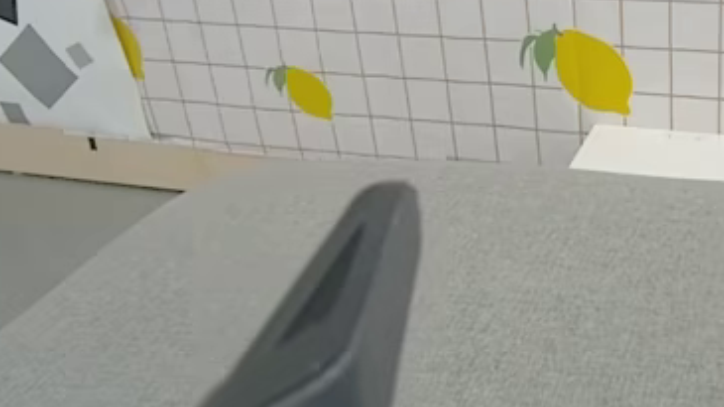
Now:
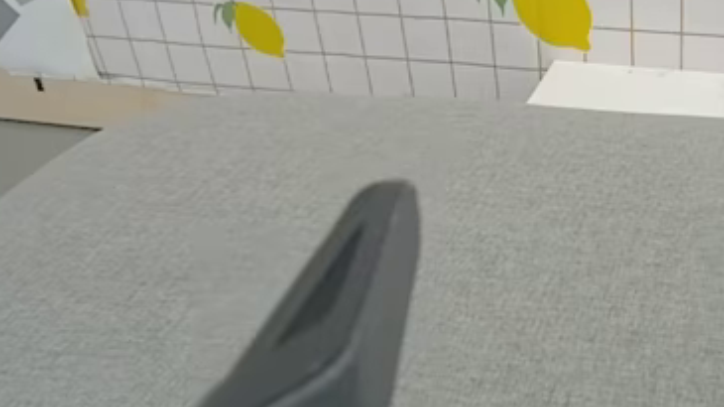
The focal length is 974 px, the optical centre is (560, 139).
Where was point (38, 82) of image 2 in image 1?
[91, 141]
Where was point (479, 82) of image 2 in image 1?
[521, 145]
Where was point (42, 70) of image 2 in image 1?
[96, 130]
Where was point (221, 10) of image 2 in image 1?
[273, 74]
